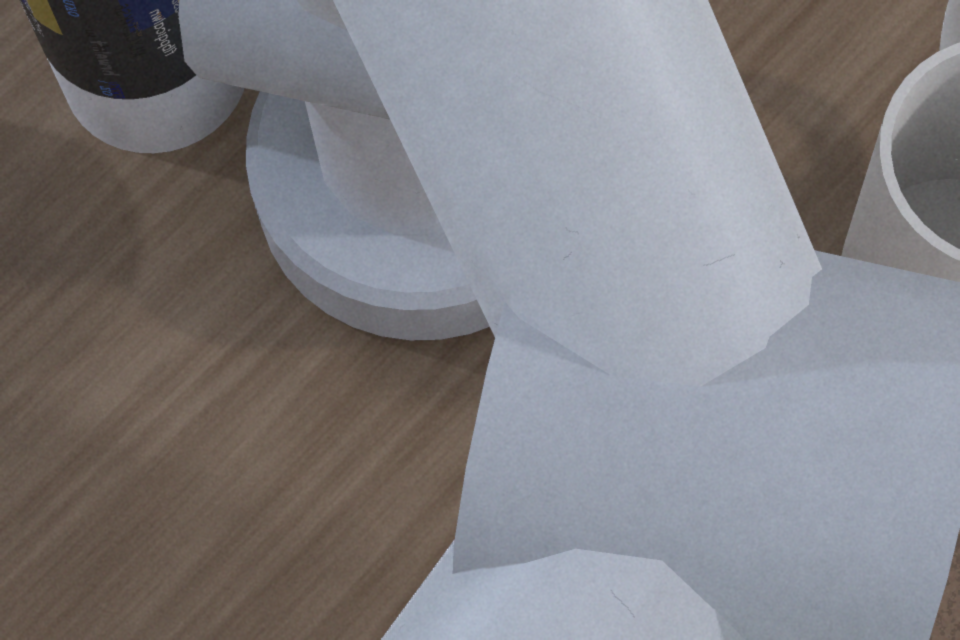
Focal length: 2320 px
Question: What's the camera's distance to the spot at pixel column 676, row 527? Report lengths in metres. Roughly is fine.
Answer: approx. 0.41m

Question: Farther one, the spot at pixel column 225, row 628 or the spot at pixel column 608, row 629?
Answer: the spot at pixel column 225, row 628

Question: The spot at pixel column 866, row 498 and the spot at pixel column 225, row 628: distance? Report lengths in metres. Roughly is fine.
Answer: approx. 0.32m

Question: how far away is the spot at pixel column 722, row 505 from the camera in this shot
Report lengths in metres. Roughly is fine.
Answer: approx. 0.41m

Question: If you measured straight from the spot at pixel column 676, row 527 to the spot at pixel column 365, row 357 with a ruler, what would you get? Report lengths in metres. Roughly is fine.
Answer: approx. 0.31m

Question: What is the depth value of the spot at pixel column 918, row 304? Report lengths in metres. Roughly is fine.
Answer: approx. 0.42m

Question: What's the 3D distance the spot at pixel column 918, row 304 to the spot at pixel column 608, row 629? Report lengths in metres. Roughly is fine.
Answer: approx. 0.08m

Question: How far does the spot at pixel column 365, row 357 lie from the point of view of this shot? Report lengths in metres. Roughly is fine.
Answer: approx. 0.71m

